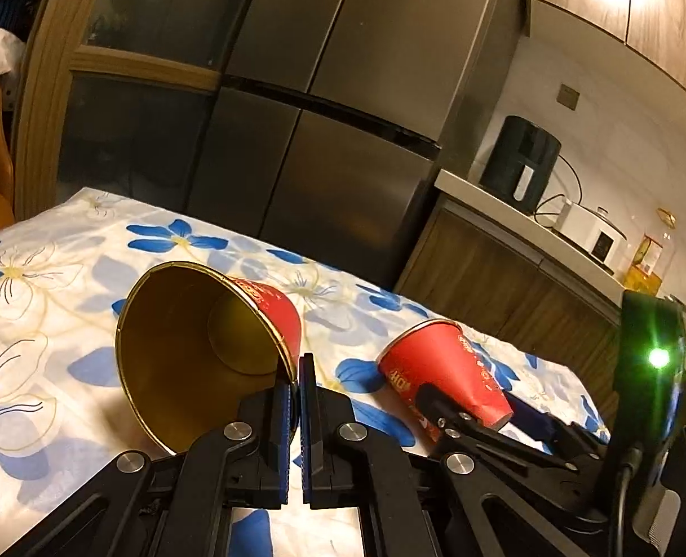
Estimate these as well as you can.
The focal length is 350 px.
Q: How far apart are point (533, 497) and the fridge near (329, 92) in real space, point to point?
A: Roughly 86.5 centimetres.
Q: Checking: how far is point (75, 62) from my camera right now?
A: Roughly 51.7 centimetres.
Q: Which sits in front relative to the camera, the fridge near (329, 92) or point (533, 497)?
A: Point (533, 497).
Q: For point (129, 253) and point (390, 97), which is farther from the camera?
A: Point (390, 97).
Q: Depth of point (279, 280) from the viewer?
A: Roughly 32.0 centimetres.
